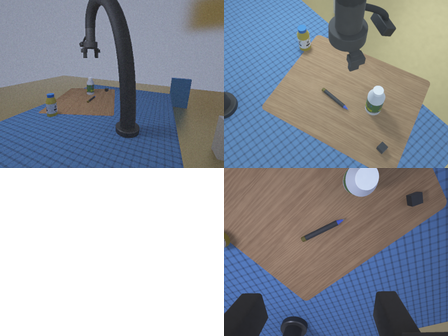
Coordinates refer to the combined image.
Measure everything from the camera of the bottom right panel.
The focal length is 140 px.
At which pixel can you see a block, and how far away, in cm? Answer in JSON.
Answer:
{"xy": [415, 198], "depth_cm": 28.6}

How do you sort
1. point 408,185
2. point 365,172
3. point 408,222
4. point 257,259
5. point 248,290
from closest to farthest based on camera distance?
1. point 365,172
2. point 408,185
3. point 408,222
4. point 257,259
5. point 248,290

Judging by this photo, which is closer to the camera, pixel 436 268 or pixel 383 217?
pixel 383 217

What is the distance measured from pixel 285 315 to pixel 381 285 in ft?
1.083

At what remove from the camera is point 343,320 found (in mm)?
478

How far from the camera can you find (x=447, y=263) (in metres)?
0.384

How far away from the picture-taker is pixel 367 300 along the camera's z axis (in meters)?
0.440

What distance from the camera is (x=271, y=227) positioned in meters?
0.330

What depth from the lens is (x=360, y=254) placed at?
36.7 cm

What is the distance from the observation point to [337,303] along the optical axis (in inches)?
17.41

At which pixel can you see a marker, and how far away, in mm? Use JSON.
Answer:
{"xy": [321, 230], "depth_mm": 322}

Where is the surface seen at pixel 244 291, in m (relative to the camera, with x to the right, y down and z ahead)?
(-0.277, 0.120, 0.415)

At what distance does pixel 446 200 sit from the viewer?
0.310m

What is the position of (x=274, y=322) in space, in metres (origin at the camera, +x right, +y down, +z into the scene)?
(-0.213, 0.246, 0.477)

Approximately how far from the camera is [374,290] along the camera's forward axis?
42.1cm

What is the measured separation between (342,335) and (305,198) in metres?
0.490

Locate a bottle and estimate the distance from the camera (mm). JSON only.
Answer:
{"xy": [361, 180], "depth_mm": 183}

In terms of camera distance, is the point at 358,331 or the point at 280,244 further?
the point at 358,331

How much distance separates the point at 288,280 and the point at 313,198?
0.240 m

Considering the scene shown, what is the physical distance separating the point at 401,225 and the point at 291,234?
0.272 metres
